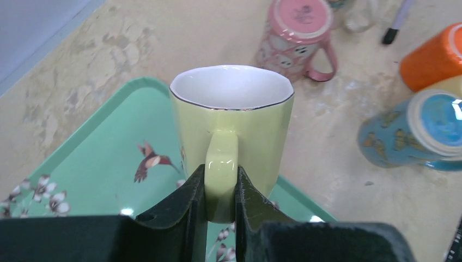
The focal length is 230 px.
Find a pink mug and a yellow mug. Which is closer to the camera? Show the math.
Pink mug: pixel (301, 18), depth ≈ 30.1 cm
Yellow mug: pixel (233, 99), depth ≈ 18.8 cm
Depths: 18.8 < 30.1
Closer: yellow mug
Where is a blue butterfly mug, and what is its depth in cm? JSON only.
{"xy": [411, 135], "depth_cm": 27.3}
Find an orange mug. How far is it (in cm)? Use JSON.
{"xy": [432, 64], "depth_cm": 35.7}
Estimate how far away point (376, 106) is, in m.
0.40
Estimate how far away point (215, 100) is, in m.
0.18
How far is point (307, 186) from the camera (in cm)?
35.6
